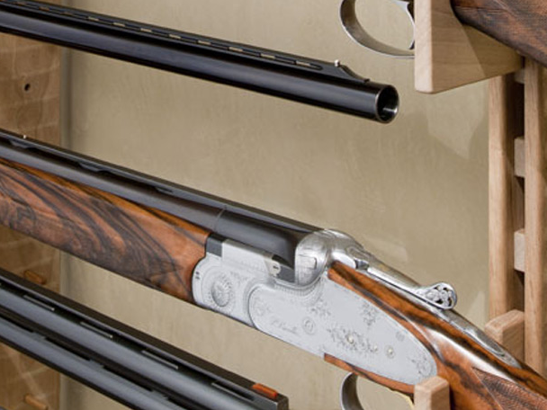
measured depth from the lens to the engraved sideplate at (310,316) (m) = 1.306
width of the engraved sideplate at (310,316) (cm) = 5.0
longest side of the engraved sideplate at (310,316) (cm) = 17.7
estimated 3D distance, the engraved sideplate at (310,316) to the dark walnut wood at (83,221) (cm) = 22.3
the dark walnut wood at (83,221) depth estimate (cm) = 145.7
